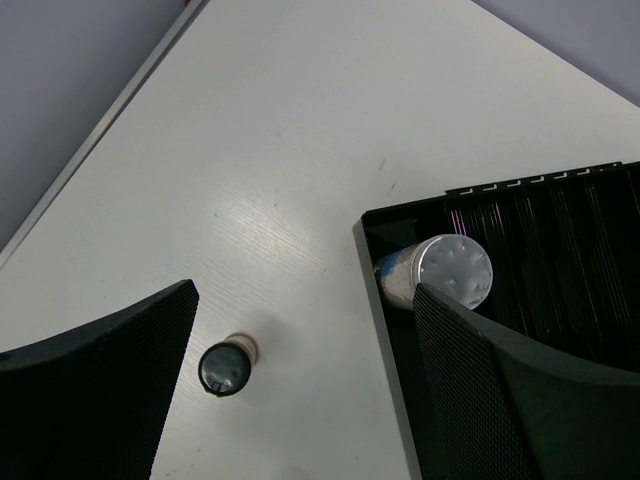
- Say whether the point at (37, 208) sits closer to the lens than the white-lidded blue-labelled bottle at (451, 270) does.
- nope
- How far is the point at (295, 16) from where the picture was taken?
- 0.462 meters
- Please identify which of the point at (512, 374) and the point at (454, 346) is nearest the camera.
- the point at (512, 374)
